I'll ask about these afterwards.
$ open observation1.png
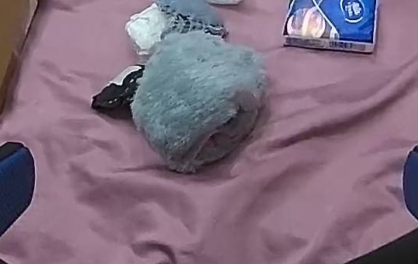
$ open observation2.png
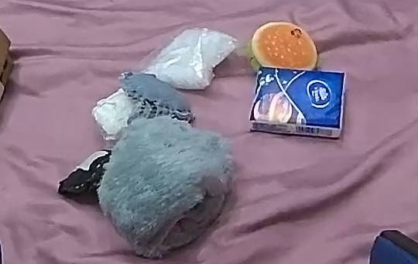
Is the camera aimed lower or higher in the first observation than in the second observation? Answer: lower
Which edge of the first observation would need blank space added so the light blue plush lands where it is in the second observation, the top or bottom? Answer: top
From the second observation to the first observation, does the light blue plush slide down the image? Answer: no
